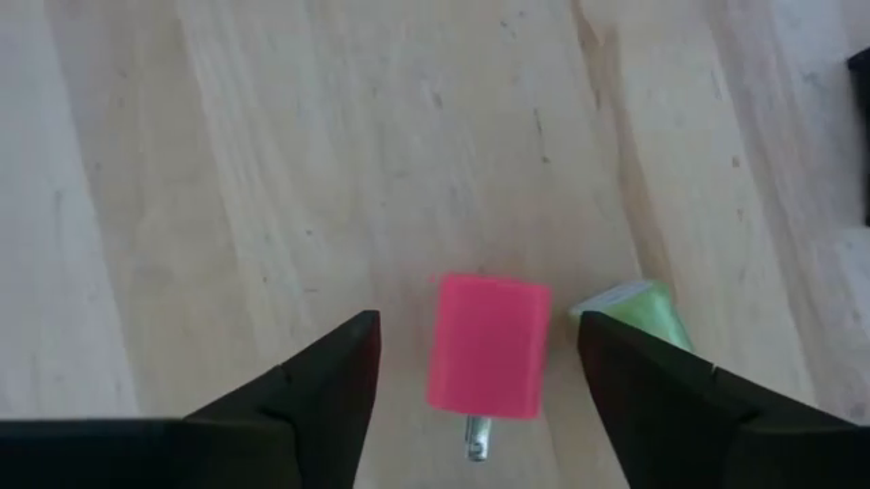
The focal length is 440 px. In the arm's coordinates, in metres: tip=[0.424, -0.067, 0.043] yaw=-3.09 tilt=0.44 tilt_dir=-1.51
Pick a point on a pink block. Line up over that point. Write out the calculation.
Pink block: pixel (494, 310)
Going straight down, the gripper lands at: (474, 320)
Error right in the image ≈ 0.005 m
Error up in the image ≈ 0.003 m
Image right, in the arm's axes = (cos(yaw), sin(yaw)) = (cos(-3.09), sin(-3.09)) = (-0.999, -0.052)
Image up, in the arm's axes = (-sin(yaw), cos(yaw)) = (0.052, -0.999)
Move = error right × image right + error up × image up = 0.005 × (-0.999, -0.052) + 0.003 × (0.052, -0.999) = (-0.005, -0.003) m
Target = tip + move = (0.424, -0.067) + (-0.005, -0.003) = (0.419, -0.070) m
Distance to move = √((-0.005)² + (-0.003)²) = 0.006 m
Lined up already (within 0.02 m)? 0.006 < 0.02, so yes
